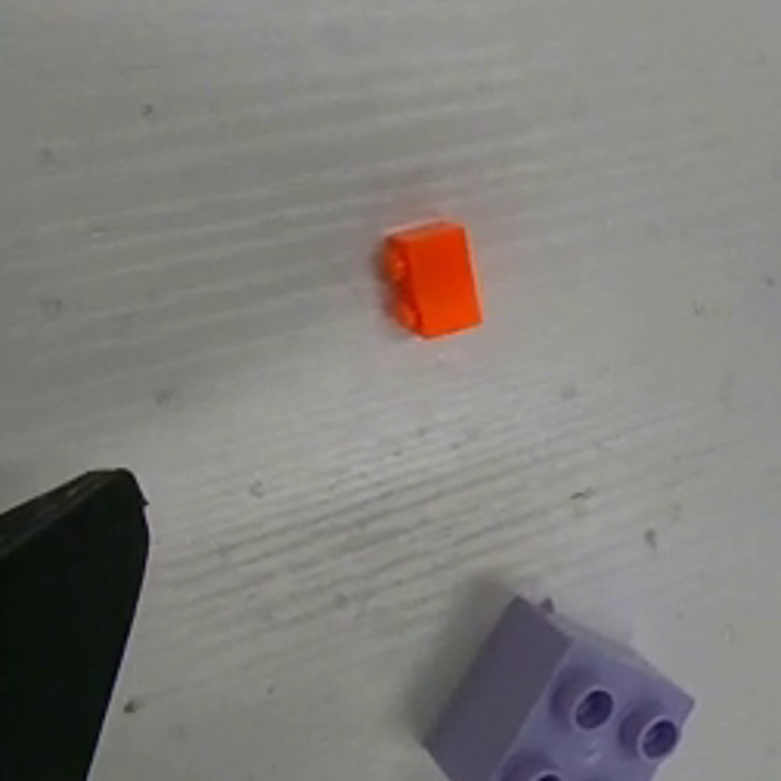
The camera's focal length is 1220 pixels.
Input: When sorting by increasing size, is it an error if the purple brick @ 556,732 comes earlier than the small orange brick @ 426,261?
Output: Yes.
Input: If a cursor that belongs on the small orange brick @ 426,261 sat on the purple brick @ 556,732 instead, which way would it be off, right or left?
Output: Right.
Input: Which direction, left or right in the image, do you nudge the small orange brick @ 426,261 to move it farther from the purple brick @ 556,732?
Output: Left.
